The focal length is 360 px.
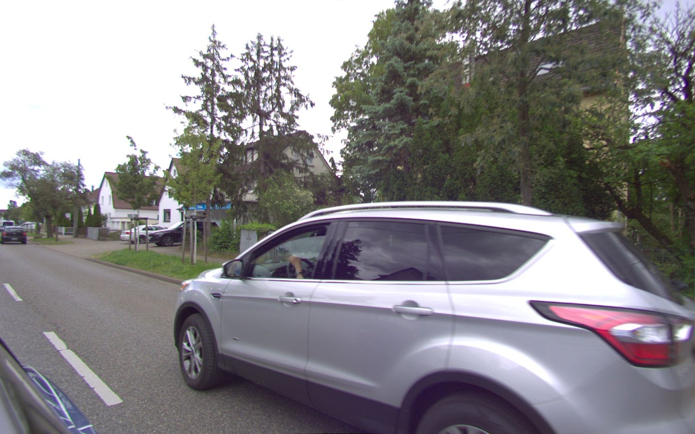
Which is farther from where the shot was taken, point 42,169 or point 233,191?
point 42,169

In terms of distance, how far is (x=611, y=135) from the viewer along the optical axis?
22.5 ft

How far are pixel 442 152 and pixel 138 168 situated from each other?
46.0 ft

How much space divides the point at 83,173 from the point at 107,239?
40.9ft

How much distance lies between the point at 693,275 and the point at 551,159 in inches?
325

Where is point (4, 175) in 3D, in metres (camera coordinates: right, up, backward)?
(-32.99, 3.81, -35.28)

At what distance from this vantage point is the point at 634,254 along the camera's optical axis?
1545 mm

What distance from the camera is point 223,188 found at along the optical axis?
19516 mm

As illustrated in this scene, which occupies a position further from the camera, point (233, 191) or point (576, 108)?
point (233, 191)

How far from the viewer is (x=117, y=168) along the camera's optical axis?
637 inches

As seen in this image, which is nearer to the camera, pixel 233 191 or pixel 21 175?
pixel 233 191

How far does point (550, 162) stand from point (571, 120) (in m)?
4.67

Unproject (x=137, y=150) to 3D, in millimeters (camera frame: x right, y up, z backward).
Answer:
(-9540, 2978, -16830)

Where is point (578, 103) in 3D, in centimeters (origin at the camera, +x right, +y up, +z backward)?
(265, 122, -406)

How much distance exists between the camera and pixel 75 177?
39.2 m

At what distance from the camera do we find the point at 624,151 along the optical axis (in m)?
7.42

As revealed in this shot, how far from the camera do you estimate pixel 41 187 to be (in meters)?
30.9

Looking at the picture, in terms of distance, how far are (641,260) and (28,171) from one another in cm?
4796

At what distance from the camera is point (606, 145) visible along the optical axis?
7.25 metres

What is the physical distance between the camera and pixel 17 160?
122 ft

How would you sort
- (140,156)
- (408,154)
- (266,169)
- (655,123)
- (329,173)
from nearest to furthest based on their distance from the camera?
(655,123)
(408,154)
(140,156)
(266,169)
(329,173)

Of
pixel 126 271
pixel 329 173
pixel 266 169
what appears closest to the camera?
pixel 126 271

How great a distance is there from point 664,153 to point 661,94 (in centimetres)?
286
